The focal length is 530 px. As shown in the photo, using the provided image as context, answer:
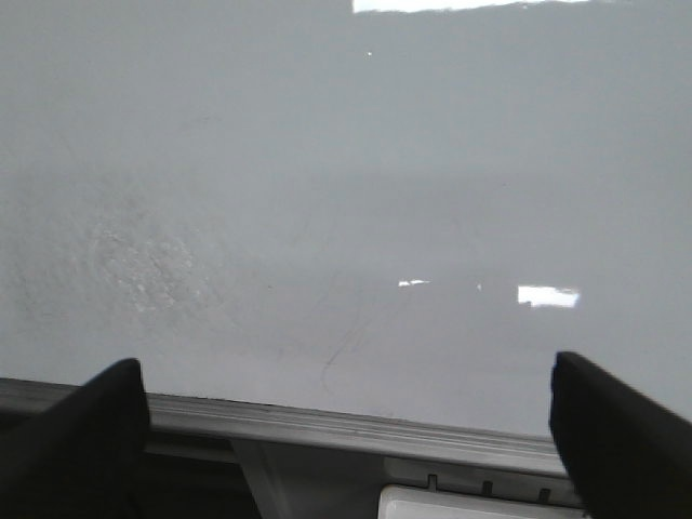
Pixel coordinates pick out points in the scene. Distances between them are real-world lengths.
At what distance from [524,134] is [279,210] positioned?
0.456ft

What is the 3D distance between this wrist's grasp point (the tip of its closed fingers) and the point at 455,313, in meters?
0.176

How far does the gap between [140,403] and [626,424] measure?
0.092 m

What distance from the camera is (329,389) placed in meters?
0.300

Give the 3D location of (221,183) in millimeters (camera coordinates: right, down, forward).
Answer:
(-76, -38, 311)

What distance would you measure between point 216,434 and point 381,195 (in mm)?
168

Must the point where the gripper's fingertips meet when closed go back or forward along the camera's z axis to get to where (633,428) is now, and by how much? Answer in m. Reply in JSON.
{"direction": "back", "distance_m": 0.031}

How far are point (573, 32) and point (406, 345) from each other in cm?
18.2

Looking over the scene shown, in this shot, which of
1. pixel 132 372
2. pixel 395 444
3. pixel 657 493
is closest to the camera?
pixel 657 493

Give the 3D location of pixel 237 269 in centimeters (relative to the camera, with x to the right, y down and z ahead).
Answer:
(-6.6, 1.3, 31.1)

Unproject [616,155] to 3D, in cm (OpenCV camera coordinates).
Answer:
(13.3, -4.6, 26.6)

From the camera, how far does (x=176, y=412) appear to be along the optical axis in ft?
1.042

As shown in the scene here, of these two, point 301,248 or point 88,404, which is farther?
point 301,248

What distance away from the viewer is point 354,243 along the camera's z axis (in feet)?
0.968

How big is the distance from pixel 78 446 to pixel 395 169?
0.226 meters

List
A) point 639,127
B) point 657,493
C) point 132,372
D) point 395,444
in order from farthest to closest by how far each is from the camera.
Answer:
point 395,444, point 639,127, point 132,372, point 657,493

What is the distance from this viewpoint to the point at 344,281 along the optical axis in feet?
0.973

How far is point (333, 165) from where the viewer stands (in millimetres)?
296

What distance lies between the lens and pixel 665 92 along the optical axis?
0.260m

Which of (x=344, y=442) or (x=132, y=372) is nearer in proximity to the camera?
(x=132, y=372)

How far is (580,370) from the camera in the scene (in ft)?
0.345

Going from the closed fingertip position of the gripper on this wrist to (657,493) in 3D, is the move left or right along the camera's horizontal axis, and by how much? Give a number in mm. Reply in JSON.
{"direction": "right", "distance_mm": 46}

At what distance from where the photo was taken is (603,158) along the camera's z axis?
26.7 cm

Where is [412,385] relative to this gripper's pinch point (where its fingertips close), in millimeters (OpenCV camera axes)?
(33, 43, 173)

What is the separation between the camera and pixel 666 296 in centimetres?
26.3

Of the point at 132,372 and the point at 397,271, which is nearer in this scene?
the point at 132,372

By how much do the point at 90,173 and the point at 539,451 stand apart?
0.302 metres
